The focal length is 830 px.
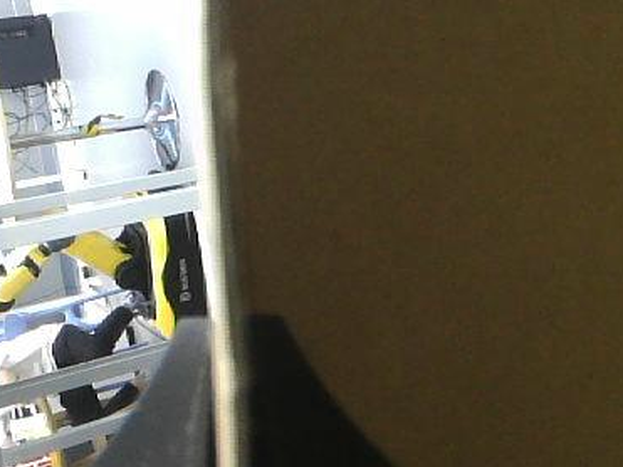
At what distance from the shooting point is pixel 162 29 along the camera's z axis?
311.2 cm

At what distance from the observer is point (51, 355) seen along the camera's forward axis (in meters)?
3.495

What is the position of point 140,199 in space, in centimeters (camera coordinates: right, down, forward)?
(-34.1, -6.7, 163.1)

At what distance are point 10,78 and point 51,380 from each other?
2.883m

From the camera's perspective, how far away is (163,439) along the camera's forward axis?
0.085m

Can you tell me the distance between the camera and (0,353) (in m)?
3.494

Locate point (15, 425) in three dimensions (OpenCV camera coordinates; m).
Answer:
(-1.219, 0.794, 3.418)

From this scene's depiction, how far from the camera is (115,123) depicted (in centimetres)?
337.8

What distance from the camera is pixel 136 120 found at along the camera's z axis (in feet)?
11.461

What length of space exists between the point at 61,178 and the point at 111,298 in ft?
3.794

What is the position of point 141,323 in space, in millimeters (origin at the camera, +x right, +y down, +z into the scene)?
(-717, 381, 3504)

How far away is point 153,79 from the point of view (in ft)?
10.801

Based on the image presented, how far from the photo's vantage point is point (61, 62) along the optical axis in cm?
471.3

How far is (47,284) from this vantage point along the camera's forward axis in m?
4.604

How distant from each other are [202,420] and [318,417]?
0.012 metres

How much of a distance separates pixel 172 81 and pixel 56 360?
1.308 meters
